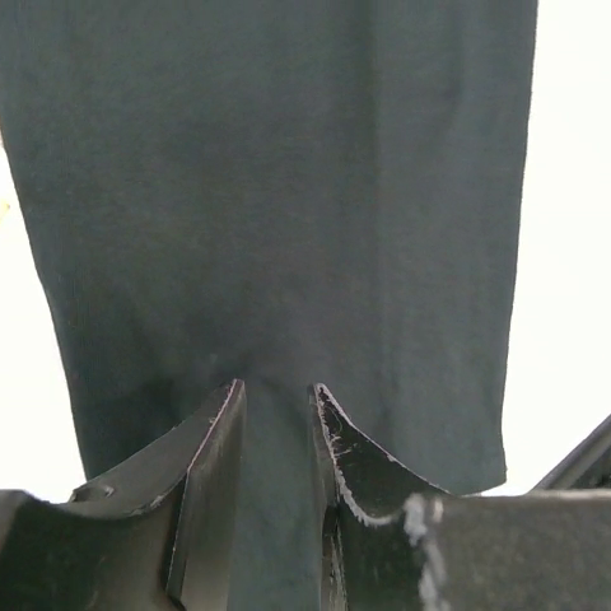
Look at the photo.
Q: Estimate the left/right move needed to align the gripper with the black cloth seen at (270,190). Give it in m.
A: left by 0.003 m
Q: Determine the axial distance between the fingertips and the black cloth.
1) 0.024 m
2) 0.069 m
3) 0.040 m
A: 2
